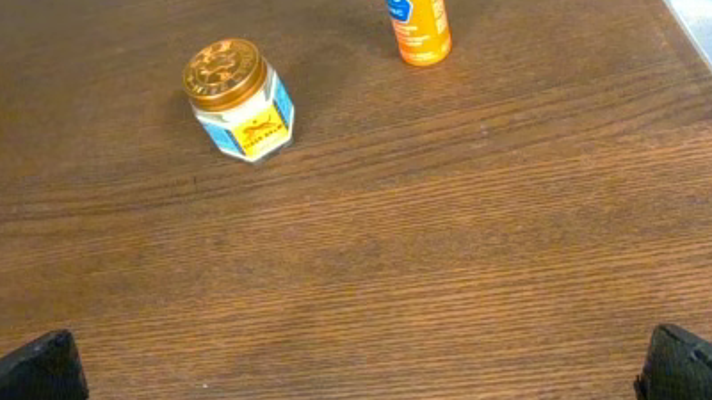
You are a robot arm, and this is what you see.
Prompt: Suppose two grippers wait at opposite side edges of the image. Which one, left or right, has the longer reach to the jar at (234, 86)?
Response: right

Prompt: To push the jar at (234, 86) toward the gripper, which side of it should your hand go on, left or right, as seen from the camera?
Response: left

